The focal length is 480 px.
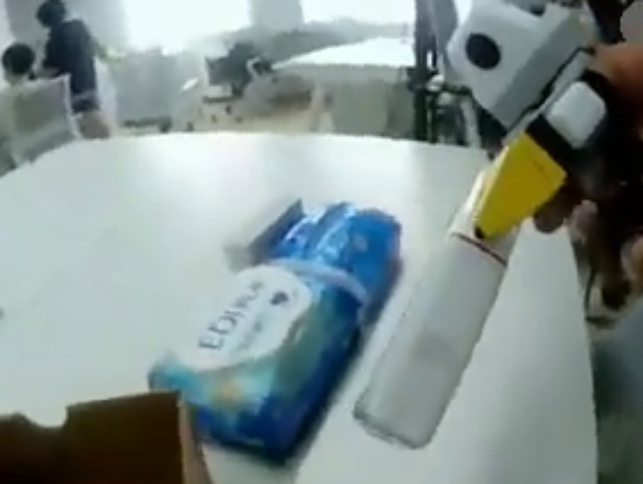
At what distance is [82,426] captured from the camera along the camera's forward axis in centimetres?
20.9

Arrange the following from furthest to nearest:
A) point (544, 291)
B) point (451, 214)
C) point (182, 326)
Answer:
point (451, 214) > point (544, 291) > point (182, 326)

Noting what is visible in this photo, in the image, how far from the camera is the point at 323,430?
0.305m

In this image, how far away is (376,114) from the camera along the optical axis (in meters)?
2.449

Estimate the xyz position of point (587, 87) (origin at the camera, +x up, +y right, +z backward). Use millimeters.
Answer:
(77, 122, -191)

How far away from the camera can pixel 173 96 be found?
365.6 centimetres

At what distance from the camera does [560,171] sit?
0.181m

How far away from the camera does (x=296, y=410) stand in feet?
0.925

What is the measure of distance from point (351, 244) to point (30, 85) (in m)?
2.953

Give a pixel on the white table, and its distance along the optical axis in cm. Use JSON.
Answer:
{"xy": [96, 251], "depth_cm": 56.1}

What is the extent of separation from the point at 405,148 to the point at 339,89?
5.540ft

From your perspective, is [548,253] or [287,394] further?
[548,253]

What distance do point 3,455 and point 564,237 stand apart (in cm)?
61.2

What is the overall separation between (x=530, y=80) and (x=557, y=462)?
238mm

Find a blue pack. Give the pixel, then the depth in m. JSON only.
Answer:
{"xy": [346, 242], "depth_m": 0.418}

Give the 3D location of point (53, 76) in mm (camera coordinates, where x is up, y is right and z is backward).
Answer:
(1222, -1744, -2783)

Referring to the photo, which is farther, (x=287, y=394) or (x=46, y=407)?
(x=46, y=407)

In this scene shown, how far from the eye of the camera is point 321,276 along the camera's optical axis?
1.192 ft

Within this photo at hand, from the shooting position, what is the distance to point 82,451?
0.704ft

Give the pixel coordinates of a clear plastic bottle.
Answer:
(428,335)
